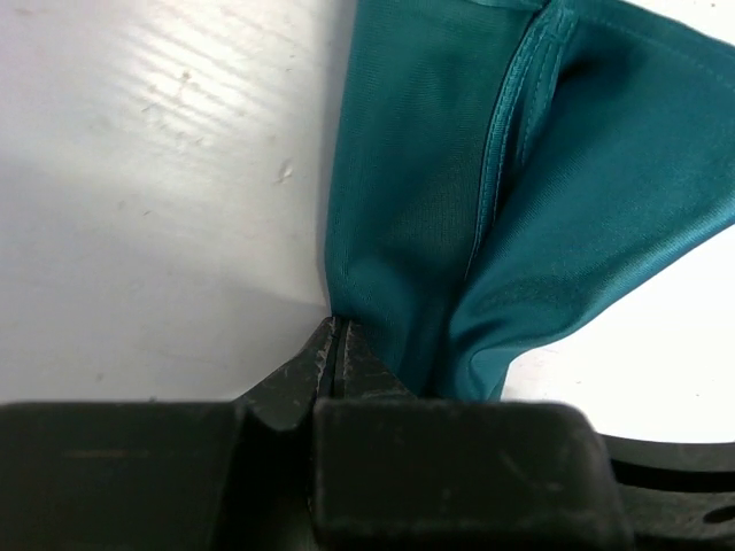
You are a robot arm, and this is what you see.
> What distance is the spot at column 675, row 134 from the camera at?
Depth: 12.7 centimetres.
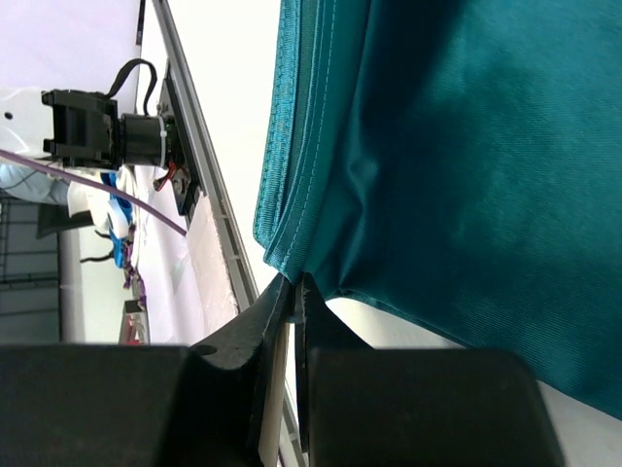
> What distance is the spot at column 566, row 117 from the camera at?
Depth: 11.4 centimetres.
